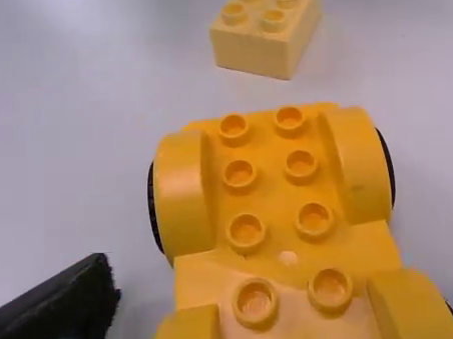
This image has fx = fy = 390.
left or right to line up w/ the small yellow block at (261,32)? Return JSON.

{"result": "left"}

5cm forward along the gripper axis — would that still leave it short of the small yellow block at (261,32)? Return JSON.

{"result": true}

